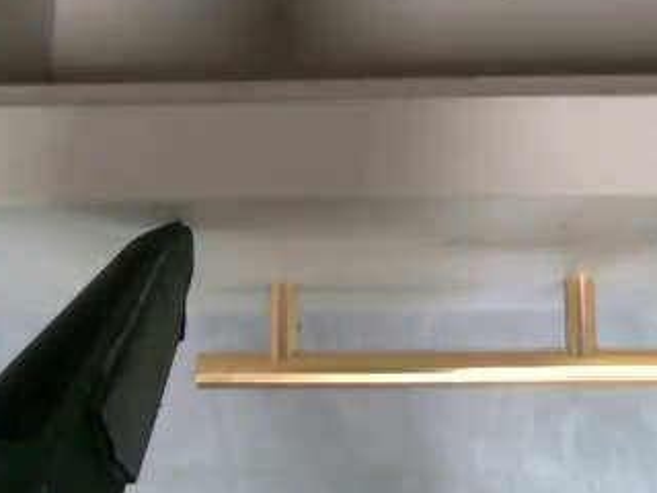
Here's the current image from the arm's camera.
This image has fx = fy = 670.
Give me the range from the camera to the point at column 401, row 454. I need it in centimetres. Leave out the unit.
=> 28.7
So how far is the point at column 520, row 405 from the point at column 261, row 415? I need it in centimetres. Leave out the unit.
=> 11.4
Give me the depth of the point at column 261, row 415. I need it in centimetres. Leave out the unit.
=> 29.7
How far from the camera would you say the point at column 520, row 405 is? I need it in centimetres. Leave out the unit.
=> 28.3
